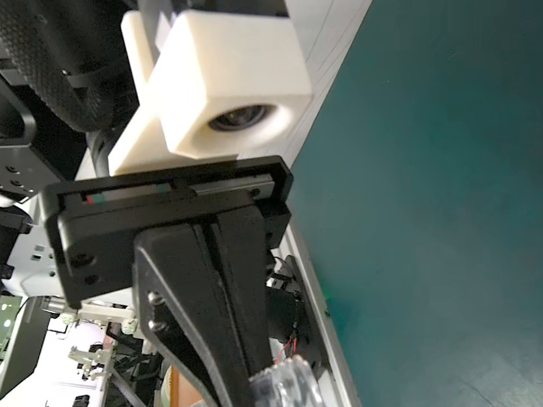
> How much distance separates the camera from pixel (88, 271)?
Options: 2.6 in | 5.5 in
5.5 in
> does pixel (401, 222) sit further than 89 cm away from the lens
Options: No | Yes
No
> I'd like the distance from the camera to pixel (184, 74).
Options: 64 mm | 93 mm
93 mm
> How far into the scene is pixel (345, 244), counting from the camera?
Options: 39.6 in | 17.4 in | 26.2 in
17.4 in
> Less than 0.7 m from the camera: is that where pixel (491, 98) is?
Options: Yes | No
Yes
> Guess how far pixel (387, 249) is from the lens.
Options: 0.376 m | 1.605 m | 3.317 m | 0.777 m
0.376 m
